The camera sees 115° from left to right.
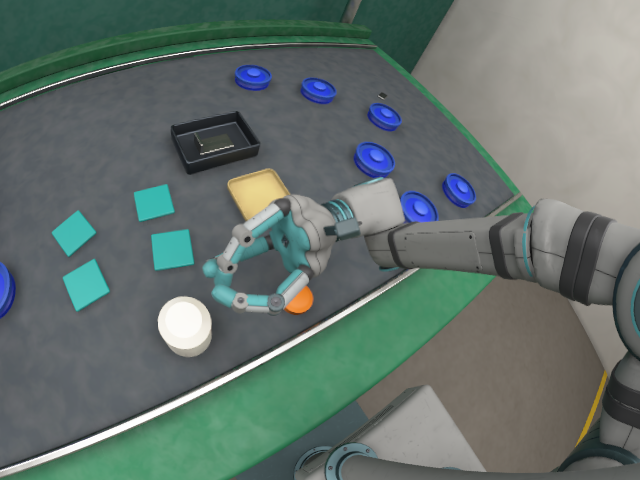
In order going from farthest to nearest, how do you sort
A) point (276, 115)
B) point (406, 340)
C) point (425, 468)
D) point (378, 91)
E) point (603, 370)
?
point (603, 370) > point (378, 91) > point (276, 115) > point (406, 340) > point (425, 468)

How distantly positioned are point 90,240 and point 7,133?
21.57 inches

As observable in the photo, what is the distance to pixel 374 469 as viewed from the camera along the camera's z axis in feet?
1.022

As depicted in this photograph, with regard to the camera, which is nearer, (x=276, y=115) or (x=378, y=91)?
(x=276, y=115)

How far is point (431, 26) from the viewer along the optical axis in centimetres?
226.1

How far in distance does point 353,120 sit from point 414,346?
0.746 meters

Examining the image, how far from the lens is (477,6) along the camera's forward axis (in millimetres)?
1931

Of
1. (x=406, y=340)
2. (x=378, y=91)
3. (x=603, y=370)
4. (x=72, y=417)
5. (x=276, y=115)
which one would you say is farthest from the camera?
(x=603, y=370)

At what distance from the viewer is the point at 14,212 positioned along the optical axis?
20.05 inches

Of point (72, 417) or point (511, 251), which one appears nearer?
point (511, 251)

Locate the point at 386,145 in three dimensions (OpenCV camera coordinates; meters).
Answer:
(0.221, -0.314, 1.015)

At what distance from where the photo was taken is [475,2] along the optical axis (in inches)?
75.75

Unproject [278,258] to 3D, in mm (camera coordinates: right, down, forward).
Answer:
(-89, 40, 683)

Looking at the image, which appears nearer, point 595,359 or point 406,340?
point 406,340

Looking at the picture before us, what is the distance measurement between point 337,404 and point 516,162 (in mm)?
2546

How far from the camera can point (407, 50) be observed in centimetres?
242.6

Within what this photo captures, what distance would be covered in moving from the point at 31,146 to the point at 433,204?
46.24 inches

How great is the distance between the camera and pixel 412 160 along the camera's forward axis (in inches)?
40.14

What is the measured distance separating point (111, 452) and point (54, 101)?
3.240ft

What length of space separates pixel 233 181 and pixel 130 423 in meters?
0.566

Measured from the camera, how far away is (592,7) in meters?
1.209

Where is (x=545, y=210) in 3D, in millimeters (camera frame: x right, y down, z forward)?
(203, -27, 237)

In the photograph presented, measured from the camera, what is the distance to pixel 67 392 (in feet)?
1.319
